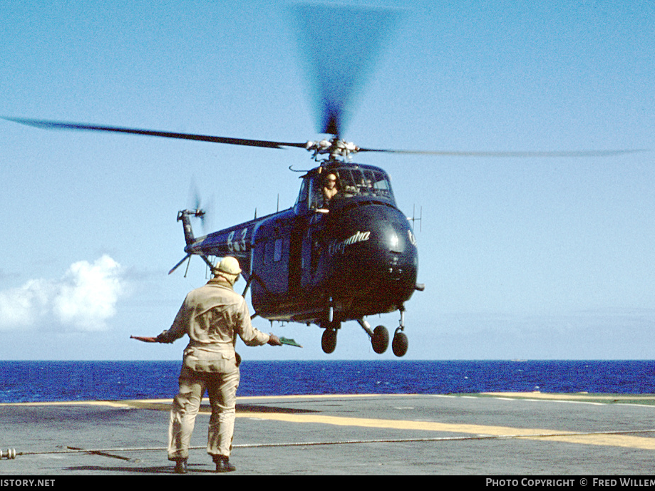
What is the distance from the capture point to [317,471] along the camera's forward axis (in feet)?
26.9

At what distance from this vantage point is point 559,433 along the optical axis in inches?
505

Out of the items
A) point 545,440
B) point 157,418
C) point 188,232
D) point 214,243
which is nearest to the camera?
point 545,440

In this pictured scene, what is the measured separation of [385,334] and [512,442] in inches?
372

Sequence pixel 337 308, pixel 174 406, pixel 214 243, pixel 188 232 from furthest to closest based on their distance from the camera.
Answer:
pixel 188 232 → pixel 214 243 → pixel 337 308 → pixel 174 406

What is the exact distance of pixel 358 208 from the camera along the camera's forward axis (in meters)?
18.2

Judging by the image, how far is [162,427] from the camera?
13.8m

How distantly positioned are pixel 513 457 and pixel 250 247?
13.8 metres

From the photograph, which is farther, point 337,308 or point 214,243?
point 214,243

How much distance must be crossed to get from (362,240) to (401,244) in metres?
0.95

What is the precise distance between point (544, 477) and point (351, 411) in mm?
11205

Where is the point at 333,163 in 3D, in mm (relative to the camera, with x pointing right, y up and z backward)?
(140, 2019, -19578)

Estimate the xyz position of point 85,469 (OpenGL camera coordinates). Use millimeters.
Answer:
(-2572, -2375, -8434)

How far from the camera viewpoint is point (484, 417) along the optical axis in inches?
647

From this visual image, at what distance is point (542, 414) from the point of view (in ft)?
56.6

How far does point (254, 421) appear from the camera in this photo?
15.4 m

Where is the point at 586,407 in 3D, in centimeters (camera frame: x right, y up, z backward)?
(637, -398, -1959)

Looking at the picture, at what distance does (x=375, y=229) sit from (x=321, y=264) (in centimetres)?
190

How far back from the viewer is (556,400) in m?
23.0

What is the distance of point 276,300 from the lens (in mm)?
21076

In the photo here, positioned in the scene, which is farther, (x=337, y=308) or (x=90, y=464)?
(x=337, y=308)

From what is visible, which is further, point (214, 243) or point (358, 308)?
point (214, 243)

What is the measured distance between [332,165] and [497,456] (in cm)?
1094
